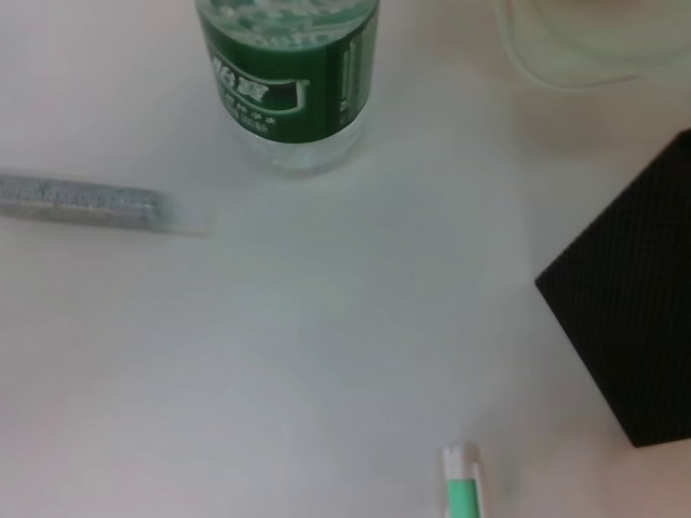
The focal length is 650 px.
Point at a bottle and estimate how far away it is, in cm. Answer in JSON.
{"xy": [292, 59], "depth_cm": 19.8}
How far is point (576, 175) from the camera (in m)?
0.275
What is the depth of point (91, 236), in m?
0.255
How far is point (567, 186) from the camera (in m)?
0.274
